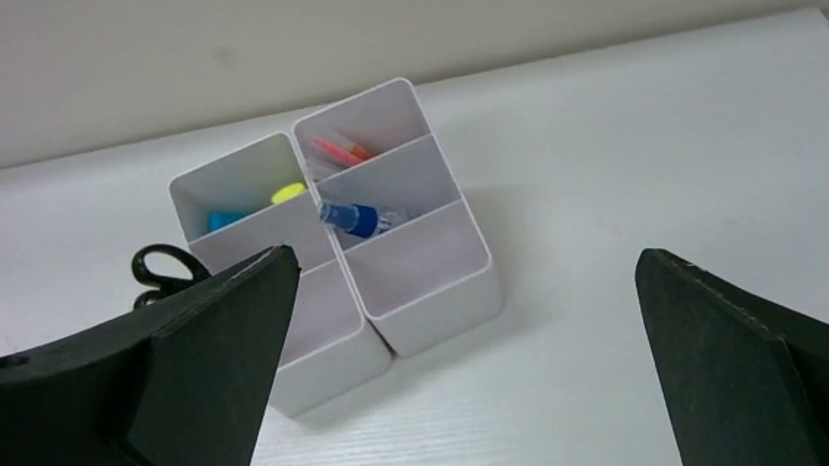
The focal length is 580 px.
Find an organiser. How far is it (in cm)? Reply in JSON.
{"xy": [404, 288], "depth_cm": 44.9}
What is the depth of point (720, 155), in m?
0.498
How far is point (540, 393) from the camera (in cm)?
40.0
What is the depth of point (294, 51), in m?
0.595
